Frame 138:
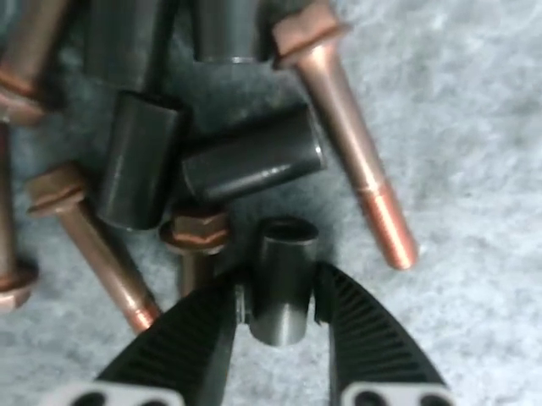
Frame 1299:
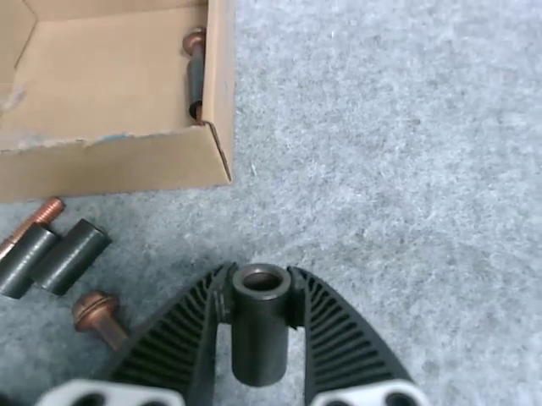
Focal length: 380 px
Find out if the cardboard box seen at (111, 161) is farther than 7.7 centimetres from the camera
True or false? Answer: True.
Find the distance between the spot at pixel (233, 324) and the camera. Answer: 12.0 centimetres.
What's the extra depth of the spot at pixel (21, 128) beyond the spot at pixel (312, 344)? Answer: 14.6 centimetres.
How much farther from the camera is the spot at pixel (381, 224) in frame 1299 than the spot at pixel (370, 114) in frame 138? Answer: 7.3 centimetres.
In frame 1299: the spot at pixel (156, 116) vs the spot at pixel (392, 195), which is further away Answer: The spot at pixel (156, 116).
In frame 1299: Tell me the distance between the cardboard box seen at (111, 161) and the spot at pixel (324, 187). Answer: 10.4 centimetres.
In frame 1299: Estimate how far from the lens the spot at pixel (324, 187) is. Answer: 20.1 centimetres.
